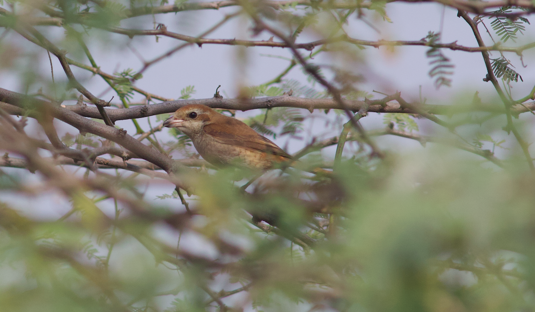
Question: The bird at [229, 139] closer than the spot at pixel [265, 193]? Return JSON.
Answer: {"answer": false}

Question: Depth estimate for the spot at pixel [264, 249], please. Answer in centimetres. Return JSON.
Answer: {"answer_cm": 26.0}

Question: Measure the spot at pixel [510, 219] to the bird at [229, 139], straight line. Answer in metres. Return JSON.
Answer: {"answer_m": 0.360}

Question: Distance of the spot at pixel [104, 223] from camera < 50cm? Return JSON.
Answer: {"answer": true}

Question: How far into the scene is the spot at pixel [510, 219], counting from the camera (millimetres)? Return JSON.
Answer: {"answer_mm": 238}

